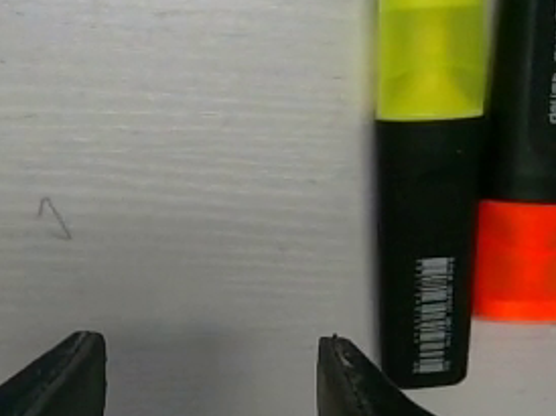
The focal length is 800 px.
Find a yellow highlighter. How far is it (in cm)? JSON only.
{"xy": [429, 23], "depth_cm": 18.9}
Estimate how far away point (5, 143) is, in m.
0.20
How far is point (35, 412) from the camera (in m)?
0.10
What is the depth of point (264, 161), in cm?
20.6
